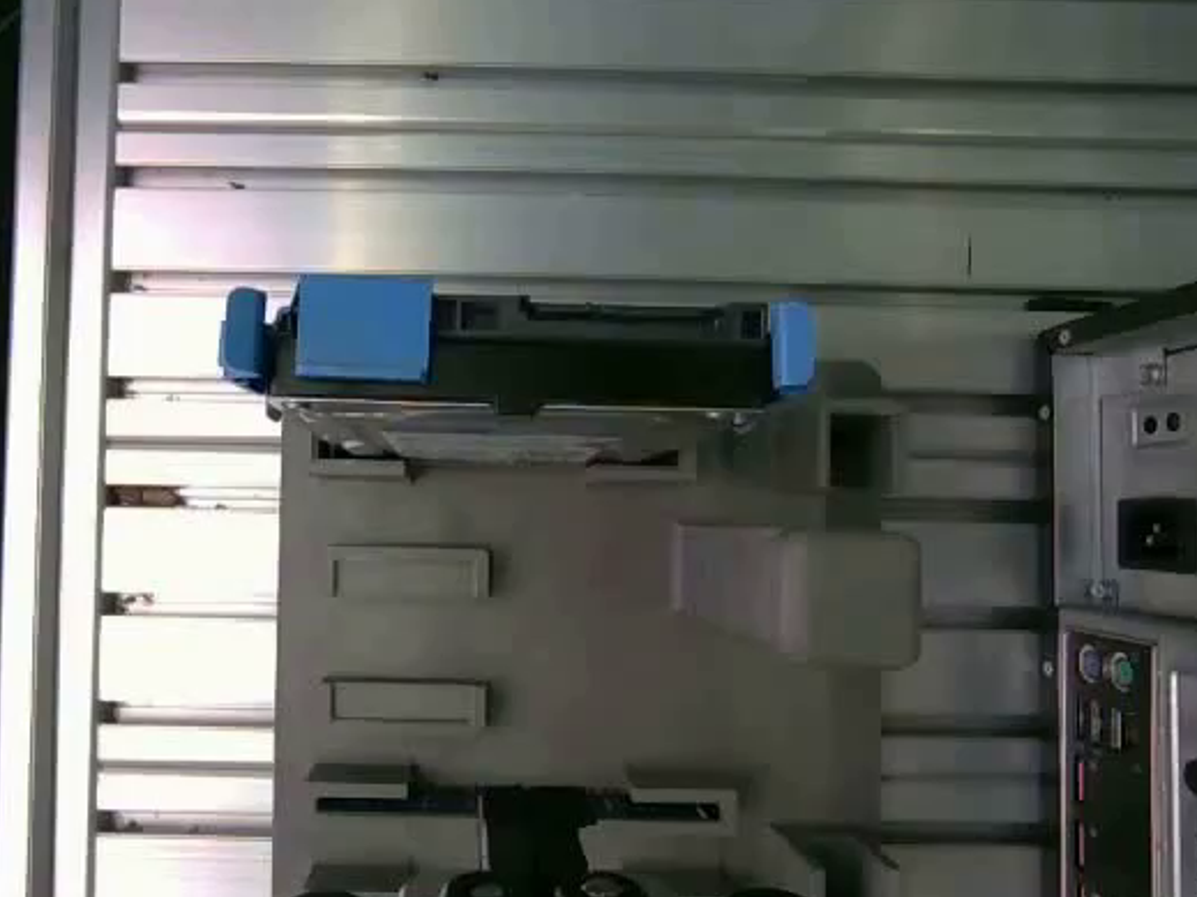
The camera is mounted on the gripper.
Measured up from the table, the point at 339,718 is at 0.017m.
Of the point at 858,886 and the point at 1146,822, the point at 1146,822 is higher.
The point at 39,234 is 0.000m above the table.
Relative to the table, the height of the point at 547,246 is 0.000m.
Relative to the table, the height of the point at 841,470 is 0.015m.
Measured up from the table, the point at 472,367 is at 0.155m.
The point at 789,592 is 0.142m above the table.
